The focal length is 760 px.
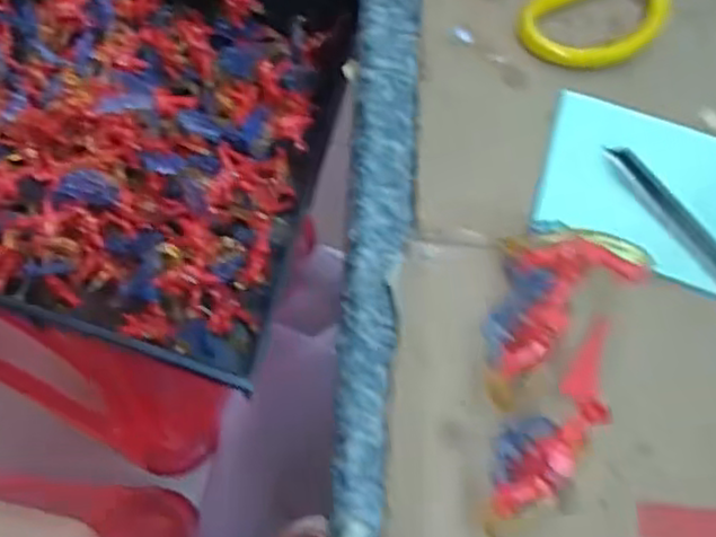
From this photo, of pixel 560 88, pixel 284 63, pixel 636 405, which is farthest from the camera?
pixel 284 63

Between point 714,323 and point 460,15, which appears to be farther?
point 460,15

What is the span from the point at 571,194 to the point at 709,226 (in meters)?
0.061

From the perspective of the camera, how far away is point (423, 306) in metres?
0.333

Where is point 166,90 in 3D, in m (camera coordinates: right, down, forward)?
(-0.154, -0.143, 0.581)

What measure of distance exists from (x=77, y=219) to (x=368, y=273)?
0.262m

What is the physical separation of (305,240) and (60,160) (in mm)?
543

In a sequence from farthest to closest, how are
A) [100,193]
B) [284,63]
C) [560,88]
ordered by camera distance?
1. [284,63]
2. [100,193]
3. [560,88]

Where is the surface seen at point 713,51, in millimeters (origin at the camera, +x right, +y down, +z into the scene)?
(178, -112, 396)

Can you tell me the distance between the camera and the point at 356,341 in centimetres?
33.6

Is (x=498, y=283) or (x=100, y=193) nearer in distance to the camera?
(x=498, y=283)

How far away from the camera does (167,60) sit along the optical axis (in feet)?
1.929

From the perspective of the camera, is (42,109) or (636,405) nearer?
(636,405)

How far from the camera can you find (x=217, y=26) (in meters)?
0.622

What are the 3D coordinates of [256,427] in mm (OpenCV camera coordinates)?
(-139, 203, 1036)

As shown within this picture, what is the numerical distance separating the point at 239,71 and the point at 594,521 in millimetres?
443

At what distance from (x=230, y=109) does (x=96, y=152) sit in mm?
118

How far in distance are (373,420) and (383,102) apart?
150mm

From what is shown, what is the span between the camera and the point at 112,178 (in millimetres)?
511

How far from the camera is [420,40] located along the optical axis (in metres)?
0.380

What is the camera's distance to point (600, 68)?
0.379 metres

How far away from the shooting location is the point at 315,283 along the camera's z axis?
1.068 metres

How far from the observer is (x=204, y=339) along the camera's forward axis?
543 mm
